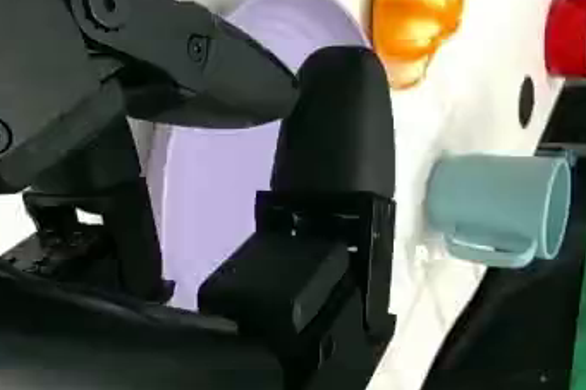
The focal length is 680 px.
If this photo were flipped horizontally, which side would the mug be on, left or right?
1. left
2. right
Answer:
1
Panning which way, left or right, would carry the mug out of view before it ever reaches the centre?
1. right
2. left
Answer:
2
